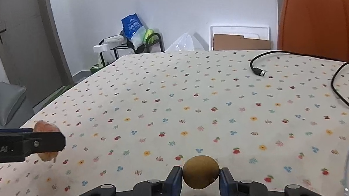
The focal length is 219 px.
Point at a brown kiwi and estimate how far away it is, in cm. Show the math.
Position in the image: (200, 172)
Opposite edges: (193, 157), (208, 186)
Size in pixels = √((208 - 193)² + (186 - 157)²) = 33 px
True size ≈ 2.1 cm
Distance from the camera = focal length · true size / size in pixels = 219 · 2.1 / 33 = 13.9 cm
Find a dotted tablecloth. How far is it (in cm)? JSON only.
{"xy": [196, 102], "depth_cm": 29.7}
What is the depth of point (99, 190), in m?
0.082
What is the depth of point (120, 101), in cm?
32.9
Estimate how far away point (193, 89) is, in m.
0.328
